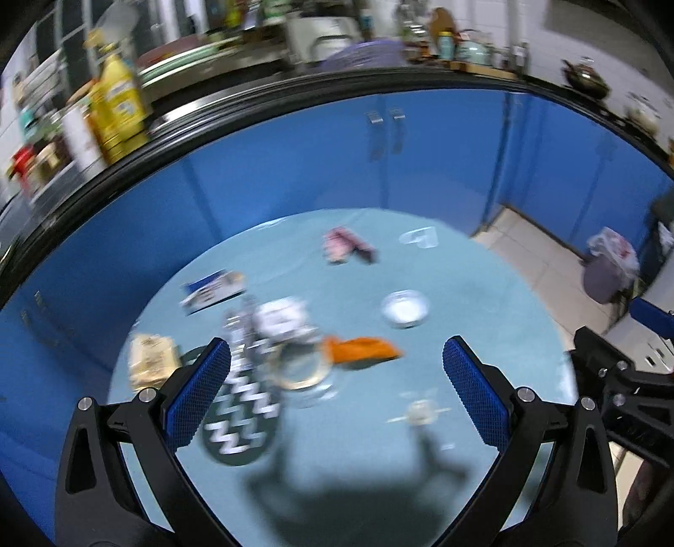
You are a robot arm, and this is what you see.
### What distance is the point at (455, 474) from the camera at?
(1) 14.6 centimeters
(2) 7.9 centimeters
1

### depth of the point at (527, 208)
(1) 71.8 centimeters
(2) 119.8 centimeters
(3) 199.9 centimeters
2

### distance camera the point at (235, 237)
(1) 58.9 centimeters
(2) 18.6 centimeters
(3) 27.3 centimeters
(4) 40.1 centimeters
4

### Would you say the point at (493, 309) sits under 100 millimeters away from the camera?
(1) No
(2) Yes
1

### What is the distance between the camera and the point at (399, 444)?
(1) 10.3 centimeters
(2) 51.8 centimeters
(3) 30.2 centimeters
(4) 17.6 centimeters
4

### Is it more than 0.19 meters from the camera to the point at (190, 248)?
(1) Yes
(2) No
1

